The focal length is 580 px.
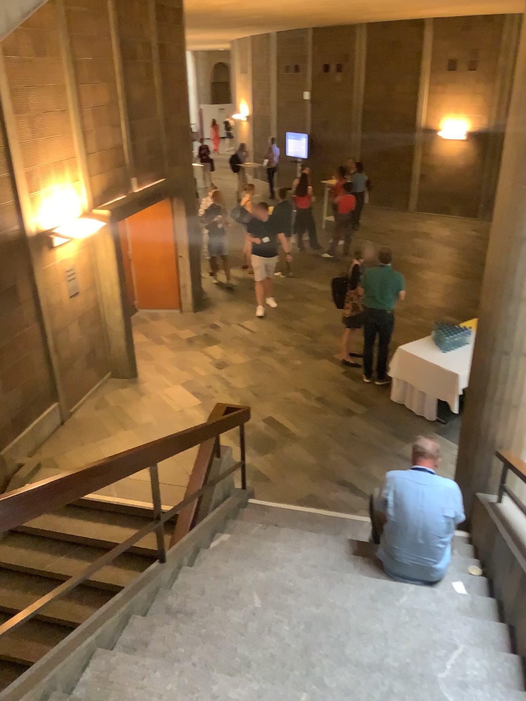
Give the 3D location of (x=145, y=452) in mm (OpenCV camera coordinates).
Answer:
(-585, 546, 2912)

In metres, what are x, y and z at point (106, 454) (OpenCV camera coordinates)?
(-0.68, 0.49, 2.56)

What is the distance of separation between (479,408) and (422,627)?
200 centimetres

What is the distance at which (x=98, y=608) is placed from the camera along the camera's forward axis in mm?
2740

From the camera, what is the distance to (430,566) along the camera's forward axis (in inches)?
146

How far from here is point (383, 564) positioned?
379 centimetres

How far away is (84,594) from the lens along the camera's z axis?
2.81 meters

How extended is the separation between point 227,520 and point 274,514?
0.43m

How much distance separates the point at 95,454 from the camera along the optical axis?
2537mm

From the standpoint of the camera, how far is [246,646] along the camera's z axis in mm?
2805

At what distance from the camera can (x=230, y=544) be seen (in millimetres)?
4027

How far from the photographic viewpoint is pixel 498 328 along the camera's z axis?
428 cm

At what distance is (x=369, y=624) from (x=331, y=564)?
79cm

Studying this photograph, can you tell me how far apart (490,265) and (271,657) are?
3.06 meters

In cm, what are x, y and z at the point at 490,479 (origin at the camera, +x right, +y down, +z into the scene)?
(175, 104, 445)

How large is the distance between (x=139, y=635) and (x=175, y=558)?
0.83 m

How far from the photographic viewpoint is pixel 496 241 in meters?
4.21
